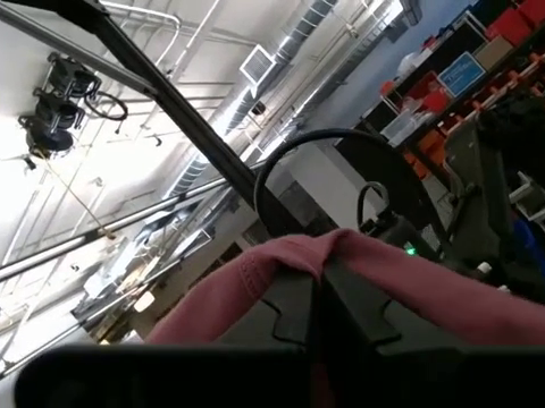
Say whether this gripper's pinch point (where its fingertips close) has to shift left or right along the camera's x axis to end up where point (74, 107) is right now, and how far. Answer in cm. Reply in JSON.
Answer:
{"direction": "left", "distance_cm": 137.0}

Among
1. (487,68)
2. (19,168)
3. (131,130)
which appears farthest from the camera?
(131,130)

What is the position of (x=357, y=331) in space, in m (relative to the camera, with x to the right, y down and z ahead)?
(0.015, 0.023, 0.065)

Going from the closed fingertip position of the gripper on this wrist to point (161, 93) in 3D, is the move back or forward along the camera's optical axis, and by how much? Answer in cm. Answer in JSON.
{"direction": "forward", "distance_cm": 53.9}

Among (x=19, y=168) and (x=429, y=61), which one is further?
(x=429, y=61)

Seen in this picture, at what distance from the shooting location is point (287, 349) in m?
0.035

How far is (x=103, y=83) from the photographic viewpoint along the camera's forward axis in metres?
2.669

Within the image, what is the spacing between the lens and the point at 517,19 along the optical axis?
6.097ft

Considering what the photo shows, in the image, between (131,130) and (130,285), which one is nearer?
(131,130)

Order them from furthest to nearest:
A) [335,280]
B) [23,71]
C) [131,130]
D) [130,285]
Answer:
[130,285]
[131,130]
[23,71]
[335,280]

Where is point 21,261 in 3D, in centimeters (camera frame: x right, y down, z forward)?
(-174.4, 39.8, 252.1)

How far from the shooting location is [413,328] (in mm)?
62

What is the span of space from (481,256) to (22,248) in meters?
4.280

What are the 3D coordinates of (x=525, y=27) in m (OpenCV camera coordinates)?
(1.291, -0.902, 1.843)

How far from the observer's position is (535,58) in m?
1.843

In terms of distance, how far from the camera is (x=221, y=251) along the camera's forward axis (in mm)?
5375

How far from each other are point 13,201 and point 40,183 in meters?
0.251

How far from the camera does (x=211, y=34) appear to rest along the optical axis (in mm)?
3315

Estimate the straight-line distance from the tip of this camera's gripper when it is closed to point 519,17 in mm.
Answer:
2362

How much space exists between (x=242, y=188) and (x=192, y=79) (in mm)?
3285

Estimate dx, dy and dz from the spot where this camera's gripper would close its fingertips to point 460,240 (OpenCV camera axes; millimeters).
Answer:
(164, 15, 229)

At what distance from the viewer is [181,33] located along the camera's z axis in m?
3.057

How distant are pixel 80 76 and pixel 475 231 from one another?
258.6 cm

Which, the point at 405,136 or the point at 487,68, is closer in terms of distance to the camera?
the point at 487,68

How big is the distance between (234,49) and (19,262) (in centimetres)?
269.0

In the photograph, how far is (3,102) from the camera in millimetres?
2350

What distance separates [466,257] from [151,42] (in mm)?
3115
